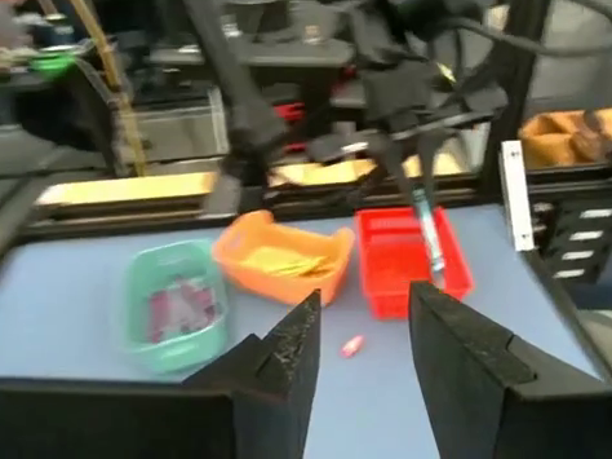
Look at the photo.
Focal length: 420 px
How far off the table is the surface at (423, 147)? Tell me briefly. Its height is 20.2 cm.
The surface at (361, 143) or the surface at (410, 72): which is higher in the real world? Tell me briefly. The surface at (410, 72) is higher.
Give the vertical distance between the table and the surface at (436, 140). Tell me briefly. It's 20.8 cm up.
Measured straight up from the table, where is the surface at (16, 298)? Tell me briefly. Its height is 0.0 cm.
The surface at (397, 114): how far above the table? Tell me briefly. Its height is 23.2 cm.
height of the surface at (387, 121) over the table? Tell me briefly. Its height is 22.6 cm.
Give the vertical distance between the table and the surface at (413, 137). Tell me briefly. It's 21.0 cm up.
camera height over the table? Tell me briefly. The camera is at 38.2 cm.
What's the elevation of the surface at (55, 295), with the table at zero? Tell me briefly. Its height is 0.0 cm.
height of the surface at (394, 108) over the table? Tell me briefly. It's 23.9 cm up.
